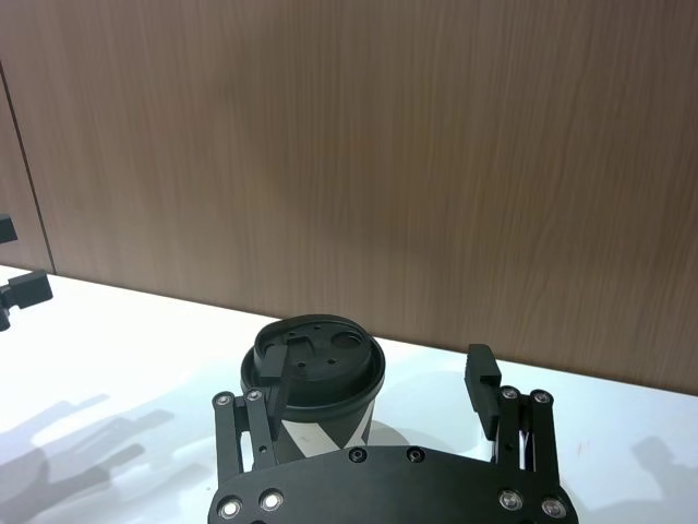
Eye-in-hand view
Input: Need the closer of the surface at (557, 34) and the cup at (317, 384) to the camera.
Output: The cup at (317, 384)
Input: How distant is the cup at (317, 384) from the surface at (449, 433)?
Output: 16.0 centimeters
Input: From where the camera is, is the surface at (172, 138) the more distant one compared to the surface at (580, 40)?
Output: Yes
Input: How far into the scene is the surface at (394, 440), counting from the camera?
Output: 33.2 centimeters
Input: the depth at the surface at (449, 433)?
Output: 33.9 centimeters
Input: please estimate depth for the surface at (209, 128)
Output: 44.9 centimeters
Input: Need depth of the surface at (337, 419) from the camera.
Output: 23.4 centimeters
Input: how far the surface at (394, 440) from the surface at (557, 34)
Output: 33.5 centimeters
